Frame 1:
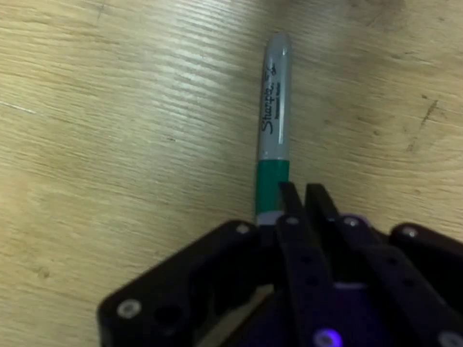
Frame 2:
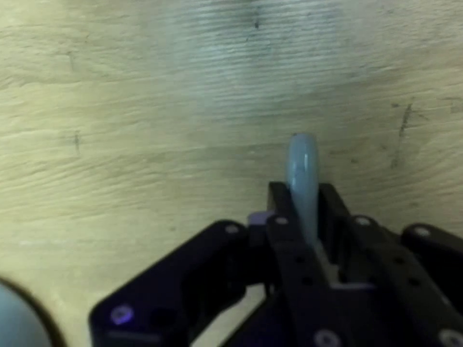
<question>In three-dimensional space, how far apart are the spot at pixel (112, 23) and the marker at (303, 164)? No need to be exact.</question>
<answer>Around 187 mm</answer>
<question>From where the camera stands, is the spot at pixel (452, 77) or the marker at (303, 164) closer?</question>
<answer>The marker at (303, 164)</answer>
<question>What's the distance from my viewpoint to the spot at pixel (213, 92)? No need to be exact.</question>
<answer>Around 252 mm</answer>
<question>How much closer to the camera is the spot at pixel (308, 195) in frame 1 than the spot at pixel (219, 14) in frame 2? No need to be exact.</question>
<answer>79 mm</answer>
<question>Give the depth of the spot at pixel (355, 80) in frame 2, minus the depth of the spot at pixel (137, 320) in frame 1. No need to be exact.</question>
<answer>154 mm</answer>
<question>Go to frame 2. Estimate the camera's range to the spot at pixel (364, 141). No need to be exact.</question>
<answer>Around 239 mm</answer>
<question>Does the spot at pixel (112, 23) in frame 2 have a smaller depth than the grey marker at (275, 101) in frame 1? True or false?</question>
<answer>False</answer>
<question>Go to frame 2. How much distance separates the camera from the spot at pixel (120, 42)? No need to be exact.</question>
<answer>Around 260 mm</answer>
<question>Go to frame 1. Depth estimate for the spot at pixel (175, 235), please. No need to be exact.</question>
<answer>Around 229 mm</answer>
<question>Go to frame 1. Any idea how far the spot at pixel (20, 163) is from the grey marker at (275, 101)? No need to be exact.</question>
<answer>Around 167 mm</answer>
